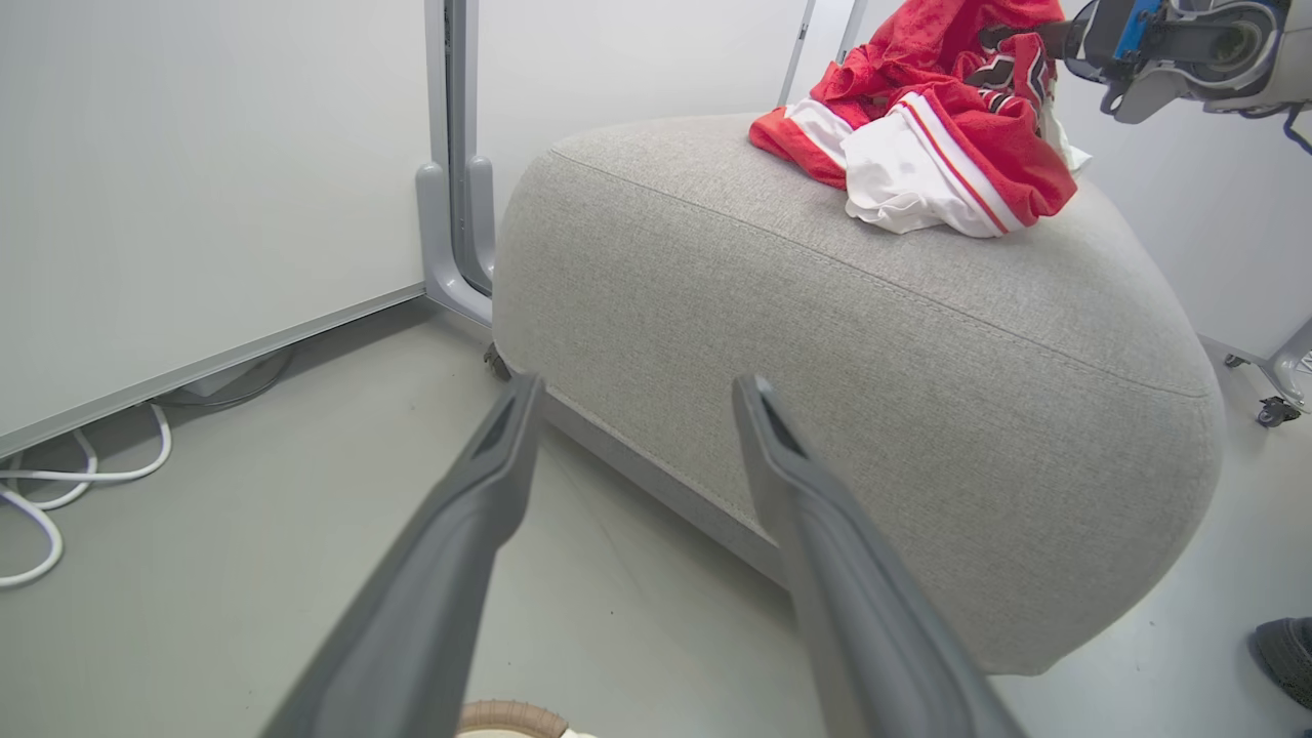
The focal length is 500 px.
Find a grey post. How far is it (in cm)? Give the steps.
Position in the image: (451, 206)
Edges: (427, 165), (489, 161)
Span in pixels = √((489 − 427)² + (165 − 161)²) = 62 px
Physical span ≈ 8.7 cm
Depth = focal length × physical span / span in pixels = 500 × 8.7 / 62 = 70.2 cm
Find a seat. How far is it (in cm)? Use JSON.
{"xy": [871, 360], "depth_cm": 30.1}
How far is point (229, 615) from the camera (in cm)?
38.6
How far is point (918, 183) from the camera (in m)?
0.32
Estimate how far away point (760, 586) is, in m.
0.49
